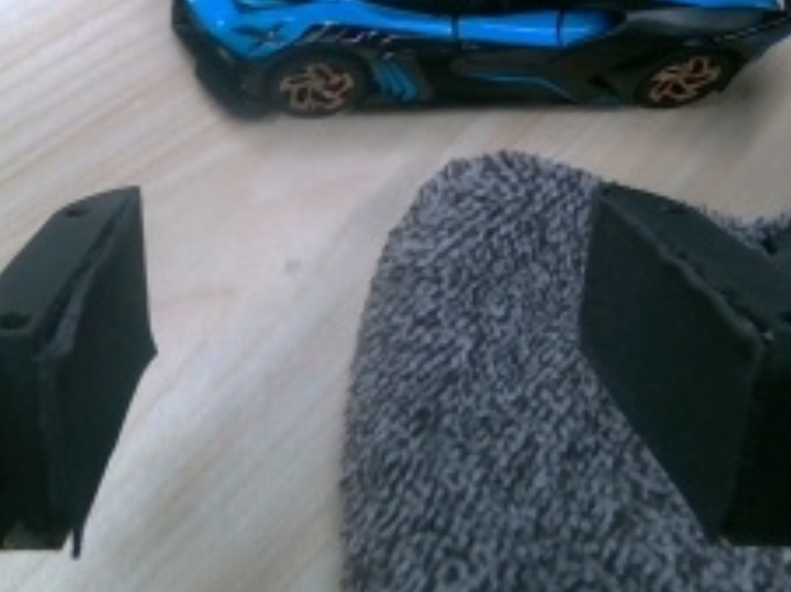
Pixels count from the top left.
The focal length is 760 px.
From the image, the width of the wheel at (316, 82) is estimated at 2.2 centimetres.
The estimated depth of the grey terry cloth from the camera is 10.1 centimetres.
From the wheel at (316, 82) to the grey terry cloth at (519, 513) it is 10.2 centimetres.
